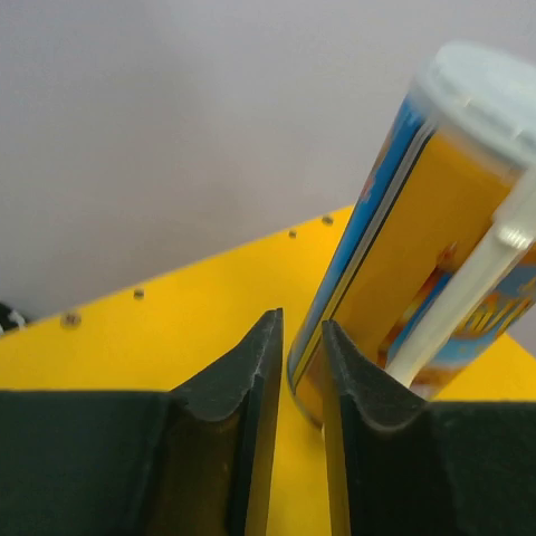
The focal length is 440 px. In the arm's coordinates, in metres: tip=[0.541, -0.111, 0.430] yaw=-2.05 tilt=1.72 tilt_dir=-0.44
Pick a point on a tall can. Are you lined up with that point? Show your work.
Tall can: pixel (401, 251)
Spot straight below the gripper: (264, 410)
Error right in the image ≈ 0.016 m
Error up in the image ≈ -0.005 m, ignoring height (the point only appears above the landing spot because of the viewpoint)
Image right, in the arm's axes = (cos(yaw), sin(yaw)) = (cos(-2.05), sin(-2.05)) = (-0.461, -0.887)
Image up, in the arm's axes = (-sin(yaw), cos(yaw)) = (0.887, -0.461)
Move = error right × image right + error up × image up = 0.016 × (-0.461, -0.887) + (-0.005) × (0.887, -0.461) = (-0.012, -0.012) m
Target = tip + move = (0.541, -0.111) + (-0.012, -0.012) = (0.529, -0.123) m
Length of the move = √((-0.012)² + (-0.012)²) = 0.017 m
Lined up (within 0.02 m)? 0.017 < 0.02, so yes
